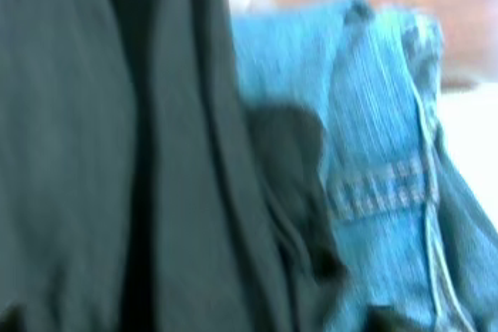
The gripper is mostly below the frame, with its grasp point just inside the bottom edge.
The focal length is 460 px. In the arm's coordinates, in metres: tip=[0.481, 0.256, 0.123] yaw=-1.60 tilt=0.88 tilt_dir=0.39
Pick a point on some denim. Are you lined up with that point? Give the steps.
Denim: pixel (337, 57)
Going straight down, the gripper lands at: (220, 324)
Error right in the picture ~ 0.026 m
Error up in the picture ~ 0.076 m
Picture right, in the arm's axes = (cos(yaw), sin(yaw)) = (cos(-1.60), sin(-1.60)) = (-0.029, -1.000)
Picture up, in the arm's axes = (-sin(yaw), cos(yaw)) = (1.000, -0.029)
Move = error right * picture right + error up * picture up = 0.026 * (-0.029, -1.000) + 0.076 * (1.000, -0.029) = (0.075, -0.028) m
Goal = tip + move = (0.481, 0.256) + (0.075, -0.028) = (0.556, 0.228) m
Length of the move = sqrt(0.075**2 + (-0.028)**2) = 0.080 m
Lined up (within 0.02 m)? 0.080 >= 0.02, so no
